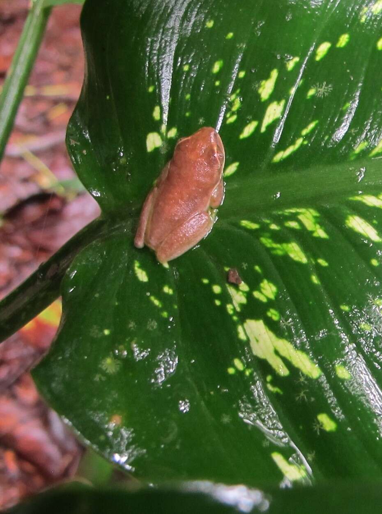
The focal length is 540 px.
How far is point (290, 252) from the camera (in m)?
0.092
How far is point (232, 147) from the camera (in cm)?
9.9
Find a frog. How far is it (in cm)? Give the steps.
Location: (183, 197)
Opposite edges: (157, 258), (214, 129)
Apparent span = √((214 - 157)² + (258 - 129)²) = 141 px
Actual span ≈ 2.6 cm
Distance = focal length × actual span / apparent span = 540 × 2.6 / 141 = 10.0 cm
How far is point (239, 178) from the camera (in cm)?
10.0
